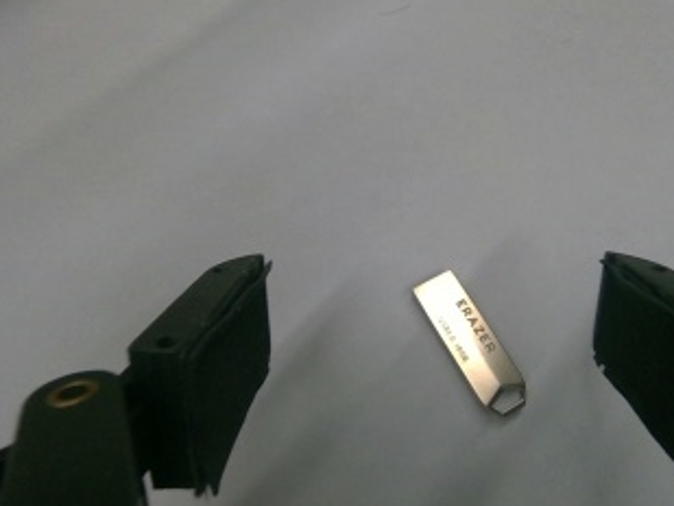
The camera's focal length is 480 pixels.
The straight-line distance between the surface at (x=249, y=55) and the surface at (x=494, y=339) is 125 mm.
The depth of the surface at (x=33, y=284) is 139 mm.
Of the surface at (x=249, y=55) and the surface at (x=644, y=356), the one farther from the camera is the surface at (x=249, y=55).
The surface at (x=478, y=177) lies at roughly 140 mm from the camera.
